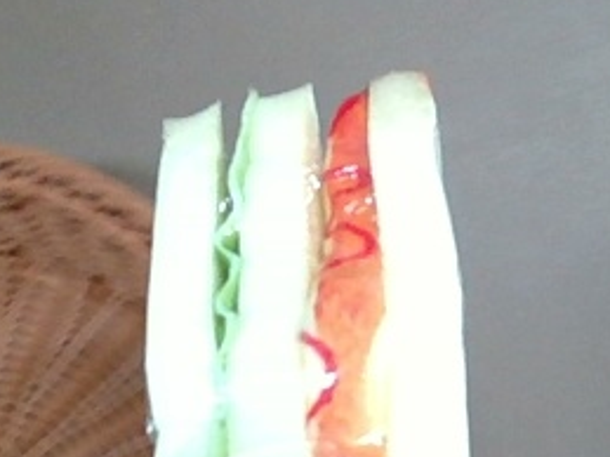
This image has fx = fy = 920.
(1) How far from point (x=524, y=213) is the sandwich @ (x=307, y=411)? A rough figure will do. Reply in plain English.
Solution: The straight-line distance between the sandwich @ (x=307, y=411) and point (x=524, y=213) is 258 mm.
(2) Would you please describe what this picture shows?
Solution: A layered sandwich, possibly a toy or display model, with white bread and green and orange-red fillings stands upright in front of a plain grey background, with part of a brown woven item at the left.
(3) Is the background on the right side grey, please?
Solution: Yes, it is grey.
(4) what is distance of point (x=356, y=5) to the camera
A rough figure will do. Reply in plain English.
Solution: Point (x=356, y=5) sits 370 mm from the camera.
(5) Tell me how far into the scene the sandwich @ (x=307, y=411) sits, measured from the camera. A rough figure will do. Reply in plain English.
Solution: Relative to the camera, the sandwich @ (x=307, y=411) sits at a depth of 116 mm.
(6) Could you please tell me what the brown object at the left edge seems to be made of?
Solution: It seems to be made of woven wicker or a similar material.
